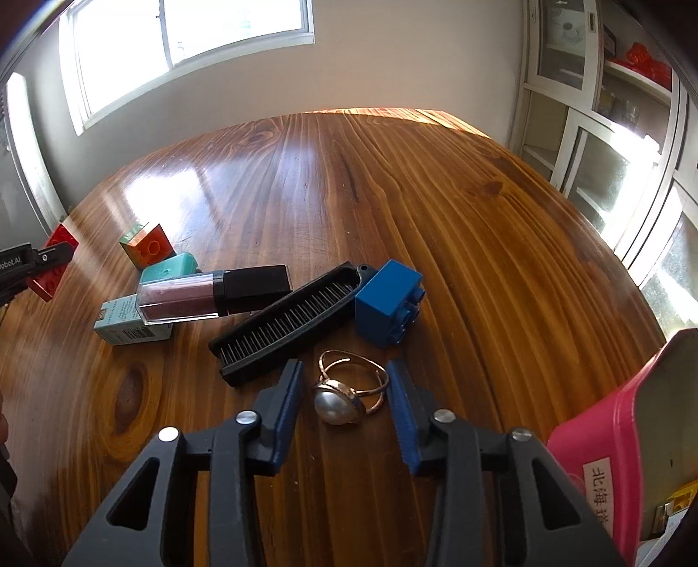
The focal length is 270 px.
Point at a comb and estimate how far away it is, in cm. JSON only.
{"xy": [258, 345], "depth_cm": 12.8}
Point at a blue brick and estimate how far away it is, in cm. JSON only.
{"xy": [386, 304], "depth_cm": 11.8}
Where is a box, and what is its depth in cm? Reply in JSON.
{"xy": [120, 323], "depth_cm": 12.7}
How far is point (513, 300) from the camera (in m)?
0.153
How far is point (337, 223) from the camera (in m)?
0.209
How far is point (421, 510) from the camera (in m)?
0.085
